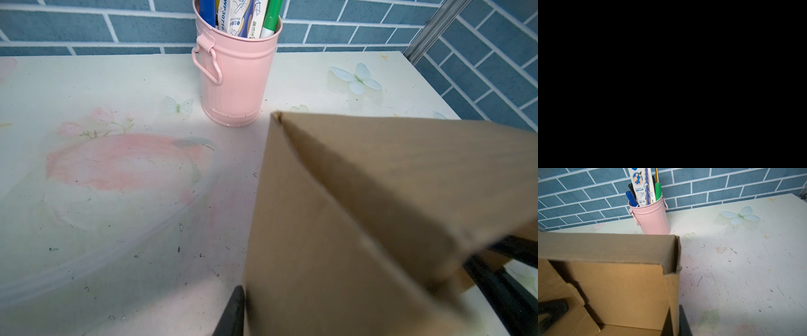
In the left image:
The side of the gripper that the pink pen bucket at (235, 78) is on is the left.
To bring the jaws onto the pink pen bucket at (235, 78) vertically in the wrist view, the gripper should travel 4 inches up.
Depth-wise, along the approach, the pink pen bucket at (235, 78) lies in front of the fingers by 7 inches.
